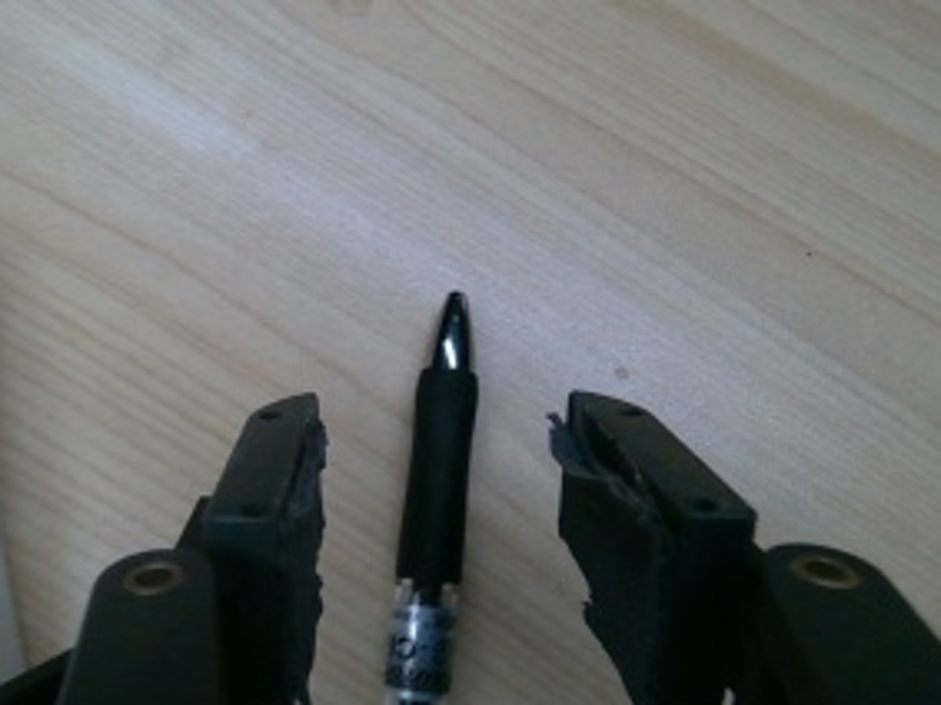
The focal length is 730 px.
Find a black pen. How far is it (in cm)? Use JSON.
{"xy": [433, 510], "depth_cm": 12.8}
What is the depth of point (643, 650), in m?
0.075
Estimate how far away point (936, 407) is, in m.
0.146
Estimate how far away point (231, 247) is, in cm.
14.7
